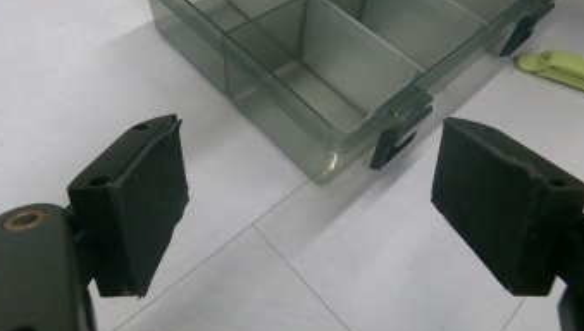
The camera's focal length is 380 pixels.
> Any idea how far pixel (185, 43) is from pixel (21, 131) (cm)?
8.2
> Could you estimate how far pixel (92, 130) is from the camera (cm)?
16.4
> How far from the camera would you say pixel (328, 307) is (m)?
0.136
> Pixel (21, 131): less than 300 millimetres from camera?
yes
